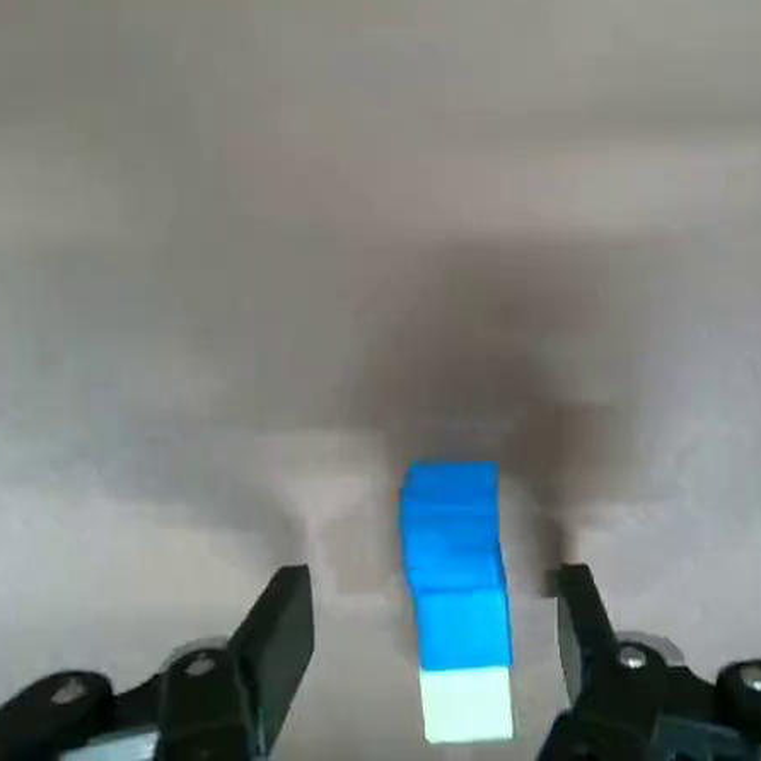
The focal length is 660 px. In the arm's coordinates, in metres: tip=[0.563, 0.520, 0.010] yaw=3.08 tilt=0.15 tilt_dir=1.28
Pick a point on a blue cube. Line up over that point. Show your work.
Blue cube: pixel (454, 567)
Where the gripper would land: (438, 585)
Offset right in the image ≈ 0.006 m
Offset up in the image ≈ 0.020 m
Image right, in the arm's axes = (cos(yaw), sin(yaw)) = (cos(3.08), sin(3.08)) = (-0.998, 0.062)
Image up, in the arm's axes = (-sin(yaw), cos(yaw)) = (-0.062, -0.998)
Move = offset right × image right + offset up × image up = 0.006 × (-0.998, 0.062) + 0.020 × (-0.062, -0.998) = (-0.007, -0.020) m
Goal = tip + move = (0.563, 0.520) + (-0.007, -0.020) = (0.556, 0.500) m
Distance to move = √((-0.007)² + (-0.020)²) = 0.021 m
Lined up before moving (within 0.02 m)? 0.021 ≥ 0.02, so no
